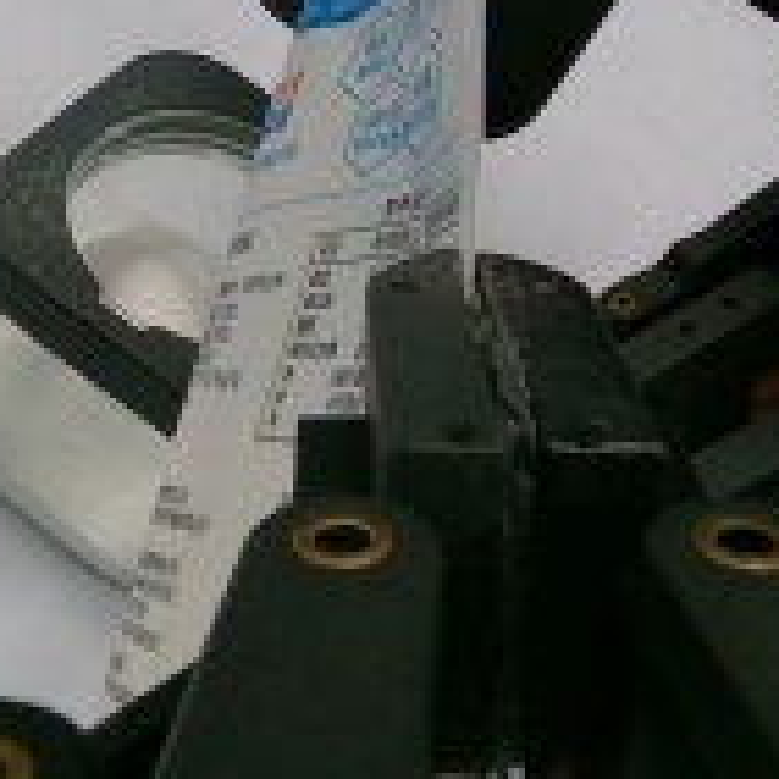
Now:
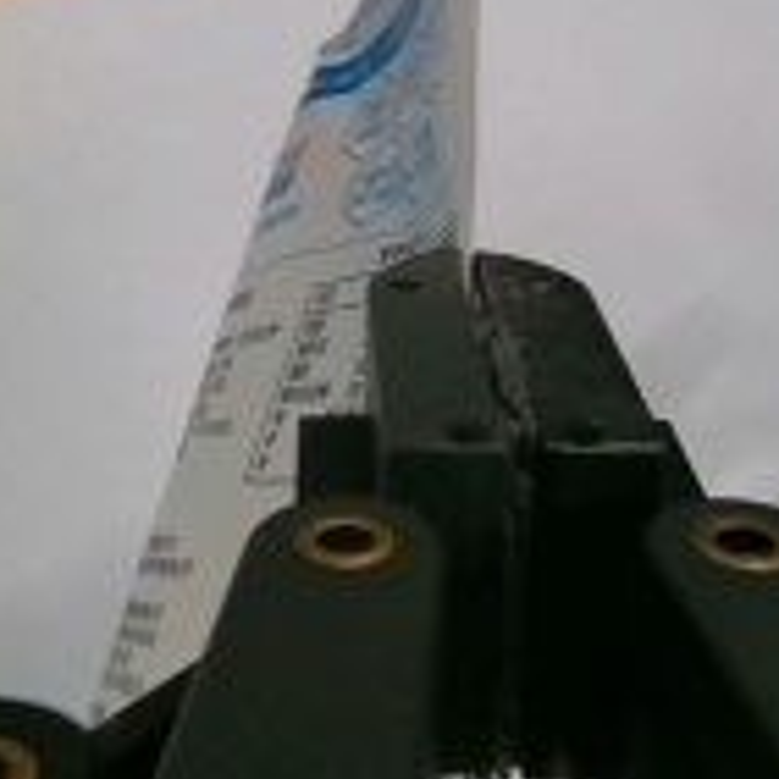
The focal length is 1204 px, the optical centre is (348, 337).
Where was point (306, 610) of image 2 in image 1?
on the gripper
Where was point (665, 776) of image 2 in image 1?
on the gripper
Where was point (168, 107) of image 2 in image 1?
out of view
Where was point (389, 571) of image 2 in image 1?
on the gripper
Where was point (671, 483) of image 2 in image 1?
on the gripper
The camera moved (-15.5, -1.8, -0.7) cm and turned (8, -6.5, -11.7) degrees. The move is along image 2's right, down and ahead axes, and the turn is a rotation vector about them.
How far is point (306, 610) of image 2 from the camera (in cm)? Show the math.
Same point in image 1: it moves with the camera, so can't triangulate
Estimated depth ≈ 6.8 cm
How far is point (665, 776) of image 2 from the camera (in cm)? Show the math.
Same point in image 1: it moves with the camera, so can't triangulate
Estimated depth ≈ 7.8 cm
